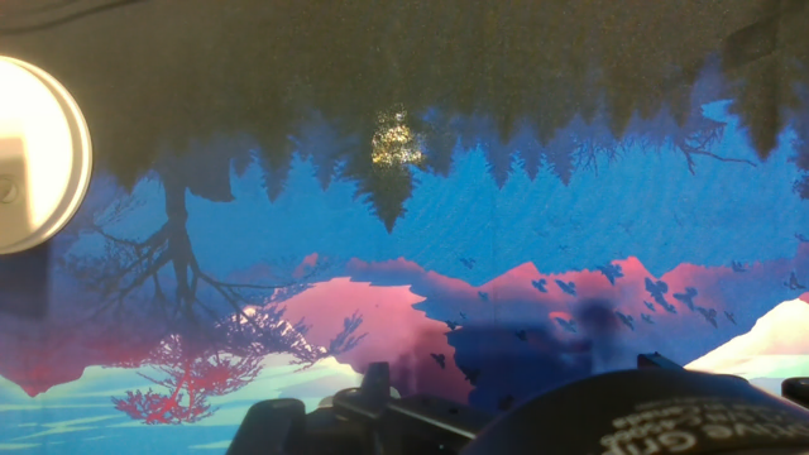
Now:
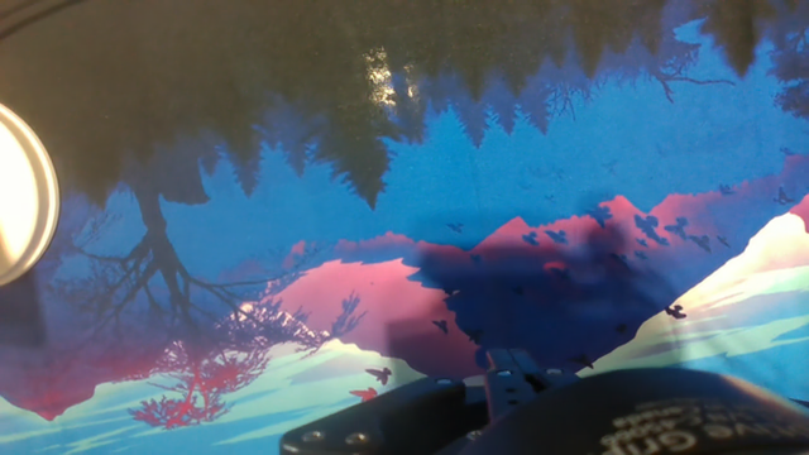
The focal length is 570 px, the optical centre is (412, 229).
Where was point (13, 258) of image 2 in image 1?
[33, 226]
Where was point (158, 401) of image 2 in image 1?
[144, 393]
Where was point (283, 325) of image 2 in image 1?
[282, 334]
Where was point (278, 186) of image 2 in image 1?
[302, 196]
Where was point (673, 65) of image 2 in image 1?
[697, 138]
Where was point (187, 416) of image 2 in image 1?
[169, 413]
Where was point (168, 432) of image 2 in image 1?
[147, 427]
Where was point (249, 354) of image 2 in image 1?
[243, 359]
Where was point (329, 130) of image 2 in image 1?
[359, 151]
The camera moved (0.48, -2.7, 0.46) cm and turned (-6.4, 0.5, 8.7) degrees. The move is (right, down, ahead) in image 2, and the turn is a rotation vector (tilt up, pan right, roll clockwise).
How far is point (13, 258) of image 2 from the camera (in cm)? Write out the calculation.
Match in image 1: (33, 226)
Lens distortion: small
Without the rotation = (33, 226) rotated by (6.4, -0.5, -8.7) degrees = (24, 220)
Disparity in y = 220 - 258 = -38 px
Pixels from centre = 220 - 229 = -9 px
Depth = (focal length * move down - pixels from centre * move ahead) / disparity = (570 * (-2.7) - (-9) * 0.46) / (-38) = (-1539 - (-4.14)) / (-38) = -1534.86 / (-38) = 40.4 cm
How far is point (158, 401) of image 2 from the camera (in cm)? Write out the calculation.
Match in image 1: (144, 393)
Lens distortion: small
Without the rotation = (144, 393) rotated by (6.4, -0.5, -8.7) degrees = (168, 364)
Disparity in y = 364 - 401 = -37 px
Pixels from centre = 364 - 229 = 135 px
Depth = (focal length * move down - pixels from centre * move ahead) / disparity = (570 * (-2.7) - 135 * 0.46) / (-37) = (-1539 - 62.1) / (-37) = -1601.1 / (-37) = 43.3 cm
